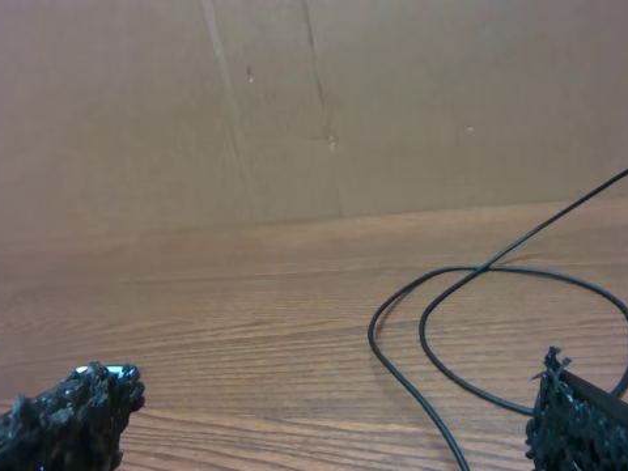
**Compute the depth of the surface at column 319, row 445 in camera coordinates. Reply in plain English.**
Roughly 30.0 centimetres from the viewpoint.

**What's the distance to the surface at column 599, row 394 from the camera position? Reply in plain English.**
Roughly 7.5 centimetres from the viewpoint.

**From the viewpoint of this shot, is the surface at column 42, row 213 under 47 centimetres away? Return a boolean.**
False

**What's the depth of the surface at column 455, row 306 in this frame? Reply in plain English.**
40.4 centimetres or so.

**Estimate the camera's range to the surface at column 230, row 104. Reply in plain English.**
Close to 62.9 centimetres.

**How far does the camera sit from the surface at column 387, row 71? Reply in plain English.**
I'd say 55.1 centimetres.

